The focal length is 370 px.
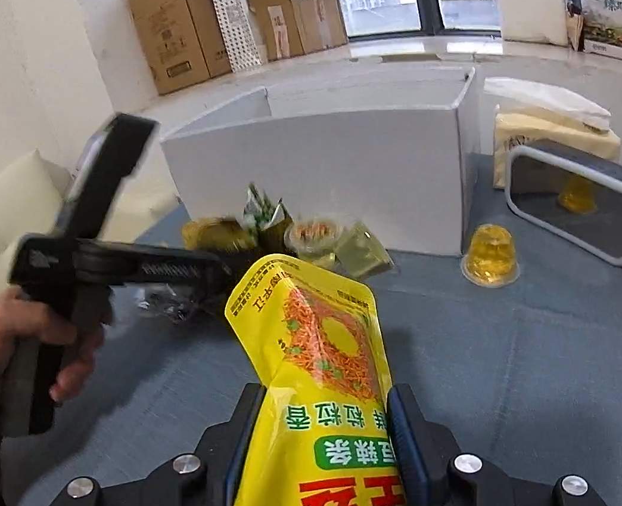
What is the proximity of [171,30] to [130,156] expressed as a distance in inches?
35.05

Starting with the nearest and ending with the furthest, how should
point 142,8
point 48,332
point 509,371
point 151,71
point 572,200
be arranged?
point 48,332
point 509,371
point 572,200
point 142,8
point 151,71

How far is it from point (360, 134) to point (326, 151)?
3.1 centimetres

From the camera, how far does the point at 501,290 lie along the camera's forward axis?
23.1cm

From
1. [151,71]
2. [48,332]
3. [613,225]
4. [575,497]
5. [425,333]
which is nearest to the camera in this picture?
[575,497]

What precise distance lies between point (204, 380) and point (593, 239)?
1.068ft

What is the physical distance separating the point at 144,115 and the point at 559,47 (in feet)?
3.230

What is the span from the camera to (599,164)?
0.725 feet

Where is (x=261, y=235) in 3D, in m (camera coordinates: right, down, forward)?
(-0.040, -0.014, 0.295)

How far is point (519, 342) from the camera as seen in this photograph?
193mm

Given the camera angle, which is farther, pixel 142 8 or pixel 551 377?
pixel 142 8

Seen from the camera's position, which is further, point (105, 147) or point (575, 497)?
point (105, 147)

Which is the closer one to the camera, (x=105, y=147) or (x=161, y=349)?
(x=105, y=147)

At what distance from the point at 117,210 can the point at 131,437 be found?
95.3 centimetres

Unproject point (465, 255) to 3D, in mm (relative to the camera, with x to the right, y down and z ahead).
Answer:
(121, 0, 272)

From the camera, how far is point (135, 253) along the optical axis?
18.2 cm

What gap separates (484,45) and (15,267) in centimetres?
72.0

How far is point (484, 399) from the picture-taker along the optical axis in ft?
0.558

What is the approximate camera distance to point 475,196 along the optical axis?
344 millimetres

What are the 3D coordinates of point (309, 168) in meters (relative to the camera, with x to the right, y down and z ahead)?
(-0.001, -0.067, 0.284)

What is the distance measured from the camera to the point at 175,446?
0.188 m

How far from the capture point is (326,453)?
0.081 meters

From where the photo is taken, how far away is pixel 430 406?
17.6 centimetres
